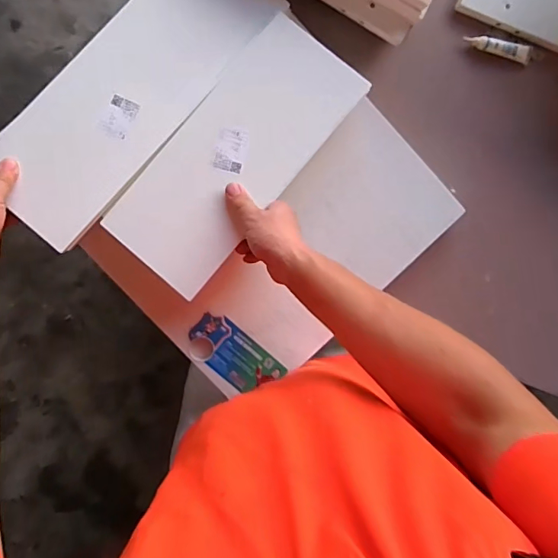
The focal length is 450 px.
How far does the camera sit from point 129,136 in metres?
0.55

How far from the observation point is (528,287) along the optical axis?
0.79 meters

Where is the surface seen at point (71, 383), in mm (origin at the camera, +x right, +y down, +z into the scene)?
(-675, 326, 1456)

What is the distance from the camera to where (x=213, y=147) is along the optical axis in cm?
55.3

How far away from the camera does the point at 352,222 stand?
0.67 metres

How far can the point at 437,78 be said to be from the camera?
2.328ft

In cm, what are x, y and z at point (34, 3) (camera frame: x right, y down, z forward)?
(-75.1, -84.5, 120.3)

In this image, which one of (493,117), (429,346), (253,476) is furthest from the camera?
(493,117)

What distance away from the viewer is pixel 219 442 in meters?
0.44

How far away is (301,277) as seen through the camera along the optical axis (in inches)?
19.46

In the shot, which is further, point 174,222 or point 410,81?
point 410,81

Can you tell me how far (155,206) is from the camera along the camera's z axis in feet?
1.84

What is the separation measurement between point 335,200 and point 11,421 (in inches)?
55.02

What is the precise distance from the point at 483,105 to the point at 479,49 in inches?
3.63

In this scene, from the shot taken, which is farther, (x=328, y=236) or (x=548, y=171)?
(x=548, y=171)

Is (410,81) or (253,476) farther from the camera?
(410,81)

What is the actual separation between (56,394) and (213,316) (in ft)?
3.49

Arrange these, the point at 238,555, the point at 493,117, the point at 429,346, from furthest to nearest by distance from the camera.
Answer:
the point at 493,117
the point at 429,346
the point at 238,555

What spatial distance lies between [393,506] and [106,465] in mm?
1516

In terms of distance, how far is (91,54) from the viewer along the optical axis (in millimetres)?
516

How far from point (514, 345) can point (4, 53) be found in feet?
5.05

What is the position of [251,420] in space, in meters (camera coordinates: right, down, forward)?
(-0.029, 0.134, 0.461)

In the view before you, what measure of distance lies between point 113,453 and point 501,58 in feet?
5.13
